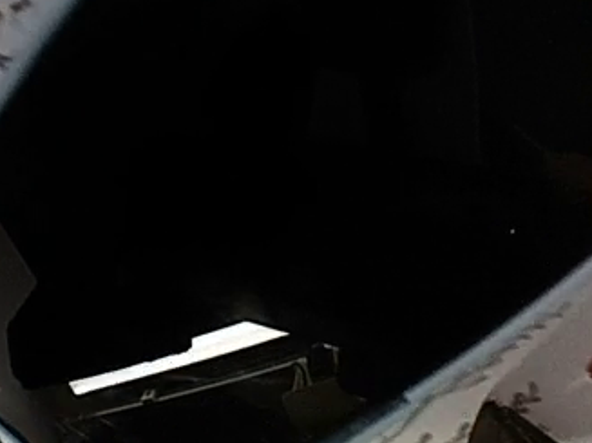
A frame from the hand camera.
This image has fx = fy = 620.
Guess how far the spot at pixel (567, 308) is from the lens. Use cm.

The camera is separated from the spot at pixel (567, 308) by 9 cm.

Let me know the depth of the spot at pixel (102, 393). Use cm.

The camera sees the spot at pixel (102, 393) at a depth of 10 cm.

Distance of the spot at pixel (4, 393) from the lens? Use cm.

The estimated depth of the spot at pixel (4, 393) from the camera is 11 cm.

